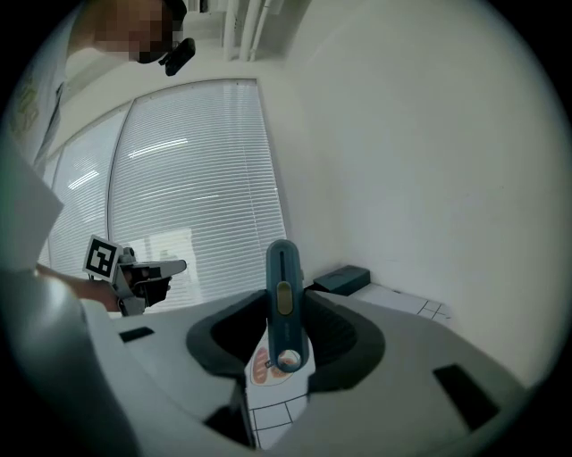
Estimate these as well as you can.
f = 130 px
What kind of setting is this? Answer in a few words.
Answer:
A white-walled room with window blinds
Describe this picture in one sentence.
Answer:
A fisheye view from a gripper shows its dark jaws holding a teal utility knife, while a person on the left holds another device with a black-and-white square marker in a white room with window blinds.
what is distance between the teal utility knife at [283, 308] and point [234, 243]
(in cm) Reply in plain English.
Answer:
Straight-line distance, the teal utility knife at [283, 308] to point [234, 243]: 64.3 centimeters.
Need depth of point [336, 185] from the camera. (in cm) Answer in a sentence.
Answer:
The z-distance from the camera to point [336, 185] is 68.4 centimeters.
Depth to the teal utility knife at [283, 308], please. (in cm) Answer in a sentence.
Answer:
The distance between the lens and the teal utility knife at [283, 308] is 10.0 centimeters.
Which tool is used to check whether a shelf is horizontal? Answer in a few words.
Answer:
A spirit level
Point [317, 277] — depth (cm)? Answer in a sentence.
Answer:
The estimated depth of point [317, 277] from the camera is 74.0 centimeters.
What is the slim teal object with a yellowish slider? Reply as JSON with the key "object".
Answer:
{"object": "utility knife"}
